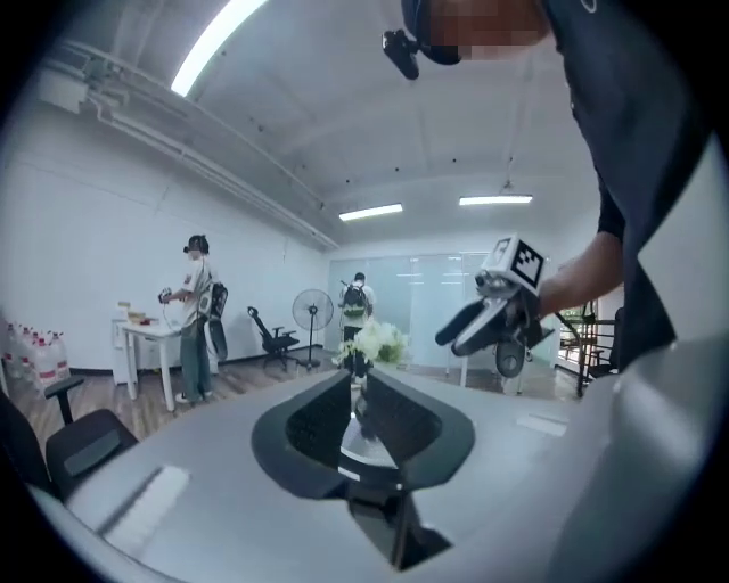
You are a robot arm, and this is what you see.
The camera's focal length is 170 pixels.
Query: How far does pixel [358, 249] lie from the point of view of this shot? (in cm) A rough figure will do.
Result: approximately 456 cm
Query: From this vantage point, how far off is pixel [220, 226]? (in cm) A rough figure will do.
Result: approximately 228 cm
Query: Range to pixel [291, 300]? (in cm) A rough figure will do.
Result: approximately 374 cm
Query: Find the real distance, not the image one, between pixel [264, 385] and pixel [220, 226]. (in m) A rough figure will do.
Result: approximately 2.59 m
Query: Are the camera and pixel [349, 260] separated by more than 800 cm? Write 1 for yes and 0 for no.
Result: 0
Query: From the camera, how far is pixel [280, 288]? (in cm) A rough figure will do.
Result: approximately 350 cm
